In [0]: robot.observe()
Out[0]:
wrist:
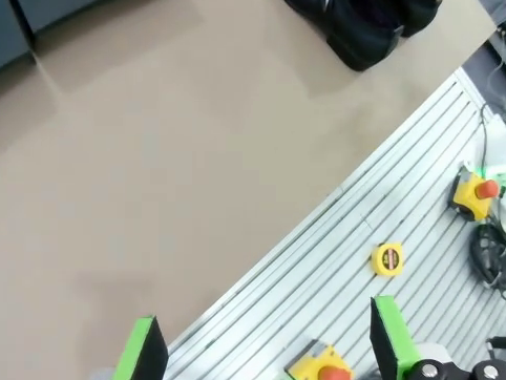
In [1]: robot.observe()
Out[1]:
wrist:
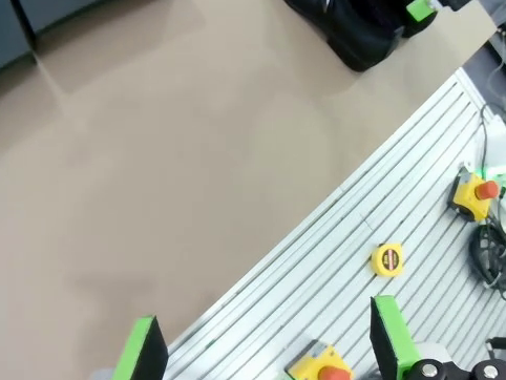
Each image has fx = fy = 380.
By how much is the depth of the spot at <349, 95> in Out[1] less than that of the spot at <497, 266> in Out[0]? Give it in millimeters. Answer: 174
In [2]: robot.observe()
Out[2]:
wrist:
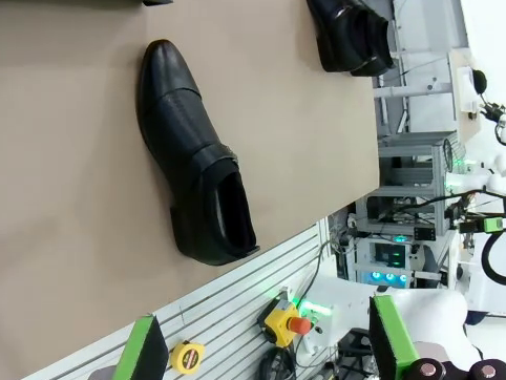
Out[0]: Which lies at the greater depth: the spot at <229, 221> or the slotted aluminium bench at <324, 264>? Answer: slotted aluminium bench at <324, 264>
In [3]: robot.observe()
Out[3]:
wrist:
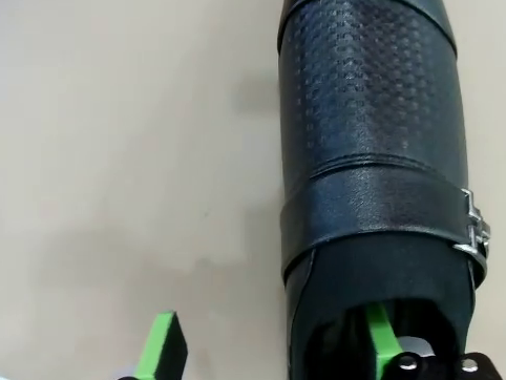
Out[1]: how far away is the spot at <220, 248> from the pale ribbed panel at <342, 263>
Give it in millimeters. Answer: 283
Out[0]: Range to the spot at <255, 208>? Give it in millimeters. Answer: 462
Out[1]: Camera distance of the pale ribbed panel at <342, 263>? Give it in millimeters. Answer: 639
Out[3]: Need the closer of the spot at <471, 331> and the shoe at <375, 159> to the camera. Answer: shoe at <375, 159>
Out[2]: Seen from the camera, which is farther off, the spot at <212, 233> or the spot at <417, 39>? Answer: spot at <417, 39>
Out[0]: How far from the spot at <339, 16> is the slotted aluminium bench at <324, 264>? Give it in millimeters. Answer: 395
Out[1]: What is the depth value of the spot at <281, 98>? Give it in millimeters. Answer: 507
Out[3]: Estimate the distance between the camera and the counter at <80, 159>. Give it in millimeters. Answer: 197
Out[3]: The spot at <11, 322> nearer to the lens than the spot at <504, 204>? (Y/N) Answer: N
